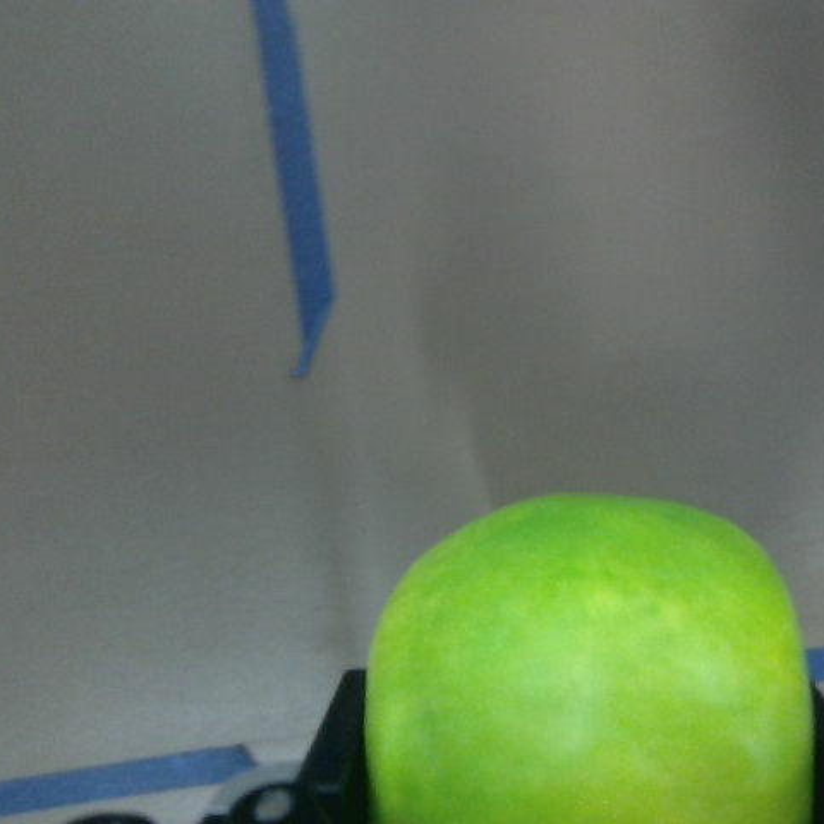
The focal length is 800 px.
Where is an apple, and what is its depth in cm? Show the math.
Position in the image: (587, 660)
Endpoints: (369, 659), (804, 659)
Apparent size = 804 - 369 = 435 px
True size ~ 8.4 cm
Depth = focal length * true size / apparent size = 800 * 8.4 / 435 = 15.4 cm
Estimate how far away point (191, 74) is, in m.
0.198
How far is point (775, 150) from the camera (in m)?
0.204
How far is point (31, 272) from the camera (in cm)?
20.3
